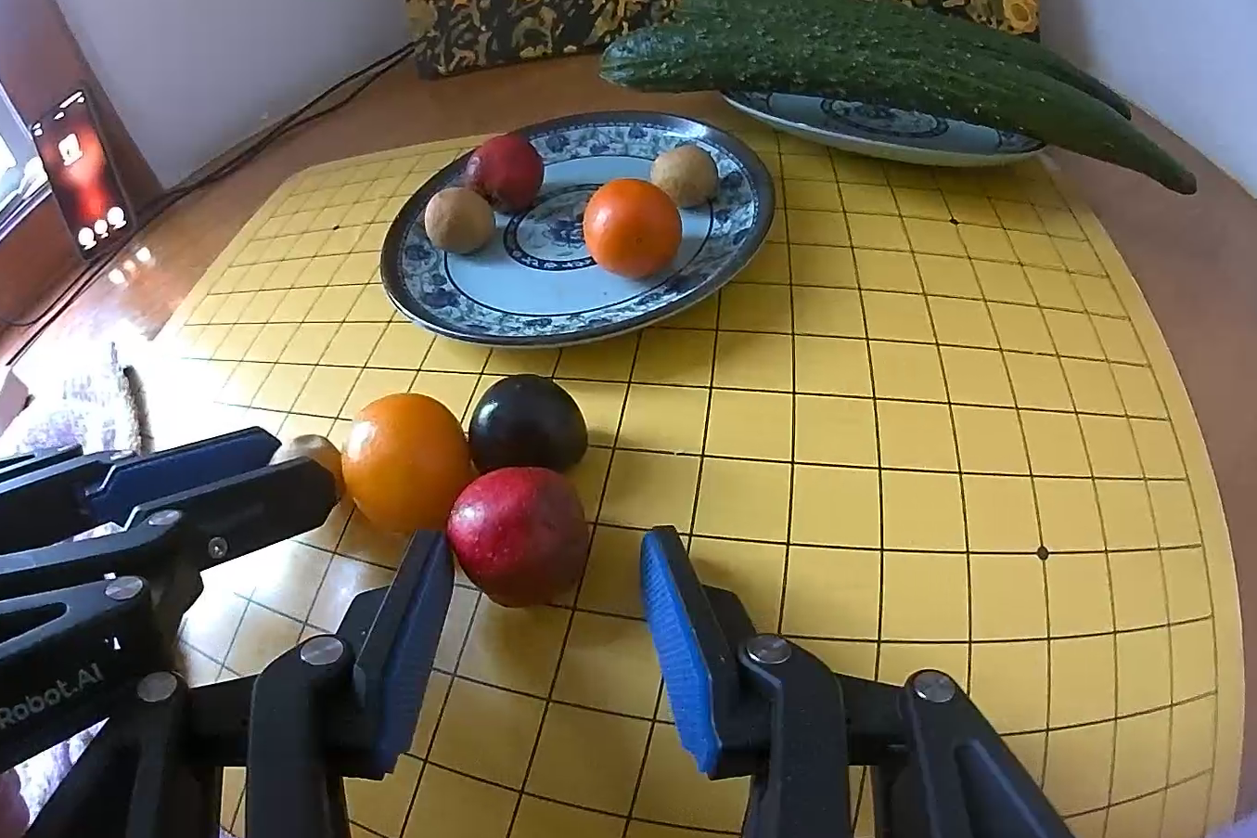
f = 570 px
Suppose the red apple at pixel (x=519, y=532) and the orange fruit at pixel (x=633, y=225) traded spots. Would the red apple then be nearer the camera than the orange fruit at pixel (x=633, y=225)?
No.

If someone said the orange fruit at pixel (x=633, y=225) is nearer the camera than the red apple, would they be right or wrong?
Wrong.

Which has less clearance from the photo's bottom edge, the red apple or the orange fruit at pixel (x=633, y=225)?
The red apple.

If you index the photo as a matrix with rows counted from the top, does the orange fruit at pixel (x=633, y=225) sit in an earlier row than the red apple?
Yes.

